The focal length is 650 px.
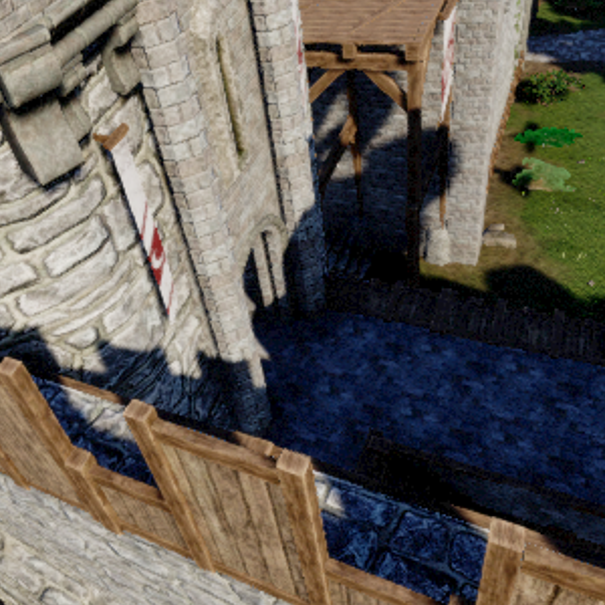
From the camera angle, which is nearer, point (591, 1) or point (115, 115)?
point (115, 115)

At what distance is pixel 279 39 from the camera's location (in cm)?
922

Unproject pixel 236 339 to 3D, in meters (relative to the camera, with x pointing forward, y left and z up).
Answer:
(9.97, 1.06, -0.53)

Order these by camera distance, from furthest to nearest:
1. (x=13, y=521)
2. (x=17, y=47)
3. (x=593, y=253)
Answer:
(x=593, y=253) > (x=13, y=521) > (x=17, y=47)

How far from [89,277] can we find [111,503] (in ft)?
8.72

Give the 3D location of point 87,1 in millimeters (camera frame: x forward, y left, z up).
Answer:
(5153, 1861, 2622)

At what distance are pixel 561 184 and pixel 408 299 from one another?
1345 centimetres

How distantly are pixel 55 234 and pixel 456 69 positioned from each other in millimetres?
14093

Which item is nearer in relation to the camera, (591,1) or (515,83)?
(515,83)

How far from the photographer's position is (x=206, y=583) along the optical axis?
6027 mm

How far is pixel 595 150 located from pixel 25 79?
84.5 ft

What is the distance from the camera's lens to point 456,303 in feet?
44.9

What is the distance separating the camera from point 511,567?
11.2 feet

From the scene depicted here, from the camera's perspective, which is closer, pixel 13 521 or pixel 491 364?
pixel 13 521

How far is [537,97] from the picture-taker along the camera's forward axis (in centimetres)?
2923

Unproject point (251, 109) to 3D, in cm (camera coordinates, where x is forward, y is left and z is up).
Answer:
(979, 83, 303)

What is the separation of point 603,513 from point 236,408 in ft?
18.6

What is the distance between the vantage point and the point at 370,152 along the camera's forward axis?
2043cm

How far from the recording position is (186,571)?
19.8ft

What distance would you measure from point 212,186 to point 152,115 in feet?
4.19

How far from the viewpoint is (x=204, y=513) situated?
15.5ft

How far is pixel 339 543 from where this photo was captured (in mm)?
5443

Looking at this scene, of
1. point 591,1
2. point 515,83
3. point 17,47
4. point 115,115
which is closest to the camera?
point 17,47
